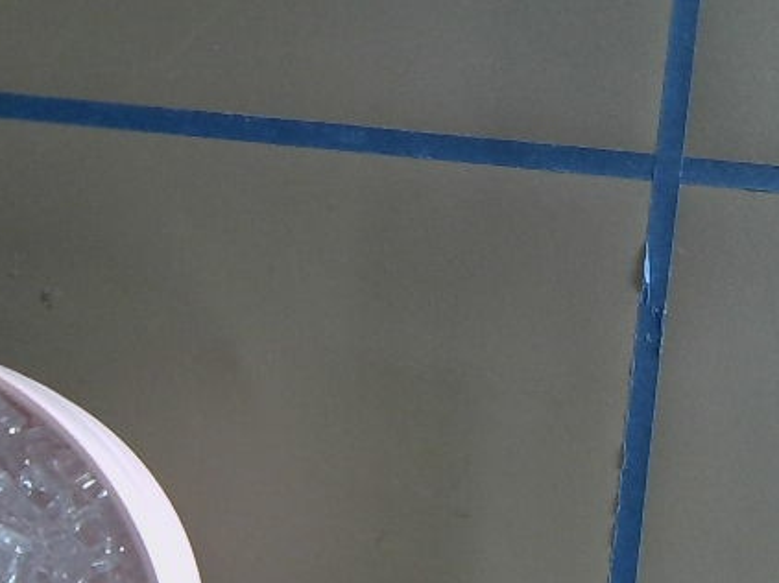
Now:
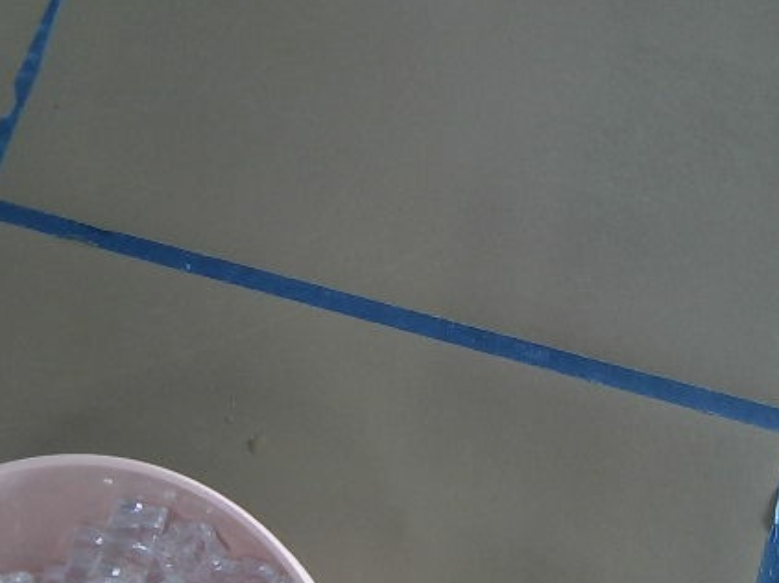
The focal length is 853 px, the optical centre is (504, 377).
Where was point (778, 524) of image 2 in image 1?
[649, 283]
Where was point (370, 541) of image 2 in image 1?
[200, 382]
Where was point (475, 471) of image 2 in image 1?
[304, 283]
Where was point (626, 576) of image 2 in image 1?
[490, 369]
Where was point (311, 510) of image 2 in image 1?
[127, 359]
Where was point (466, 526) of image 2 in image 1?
[304, 347]
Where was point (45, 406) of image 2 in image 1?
out of view
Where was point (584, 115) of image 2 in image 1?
out of view
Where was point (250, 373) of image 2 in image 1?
[25, 217]
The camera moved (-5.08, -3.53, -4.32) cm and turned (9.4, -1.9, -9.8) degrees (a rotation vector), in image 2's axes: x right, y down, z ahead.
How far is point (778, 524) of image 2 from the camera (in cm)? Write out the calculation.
In image 1: (649, 283)
Lens distortion: small
With the camera's turn undone = (649, 283) rotated by (-9.4, 1.9, 9.8) degrees = (680, 451)
Parallax in x = 680 - 778 = -98 px
Pixels from centre = 680 - 504 = 176 px
Depth = (focal length * move right - pixels from centre * move ahead) / parallax = (853 * (-5.08) - 176 * (-4.32)) / (-98) = (-4333.24 - (-760.32)) / (-98) = -3572.92 / (-98) = 36.5 cm
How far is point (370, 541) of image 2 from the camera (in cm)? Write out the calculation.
In image 1: (200, 382)
Lens distortion: small
With the camera's turn undone = (200, 382) rotated by (-9.4, 1.9, 9.8) degrees = (220, 472)
Parallax in x = 220 - 370 = -150 px
Pixels from centre = 220 - 504 = -284 px
Depth = (focal length * move right - pixels from centre * move ahead) / parallax = (853 * (-5.08) - (-284) * (-4.32)) / (-150) = (-4333.24 - 1226.88) / (-150) = -5560.12 / (-150) = 37.1 cm
